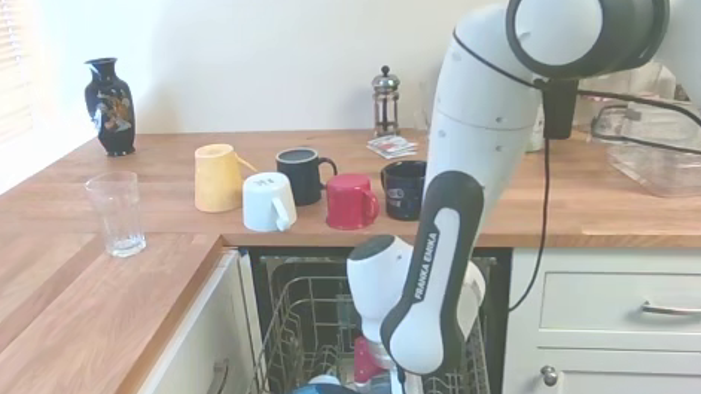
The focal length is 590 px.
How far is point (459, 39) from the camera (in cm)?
61.4
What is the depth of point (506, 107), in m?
0.600
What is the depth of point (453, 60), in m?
0.621
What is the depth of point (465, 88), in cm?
60.8
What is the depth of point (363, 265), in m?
0.774
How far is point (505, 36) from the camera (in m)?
0.577
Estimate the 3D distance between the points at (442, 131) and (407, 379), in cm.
35.2
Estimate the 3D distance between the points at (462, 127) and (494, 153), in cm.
4.4
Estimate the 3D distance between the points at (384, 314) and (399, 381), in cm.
8.7
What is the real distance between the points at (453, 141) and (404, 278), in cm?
22.5
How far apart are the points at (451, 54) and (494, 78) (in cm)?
6.1
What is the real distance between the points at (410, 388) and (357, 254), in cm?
18.9
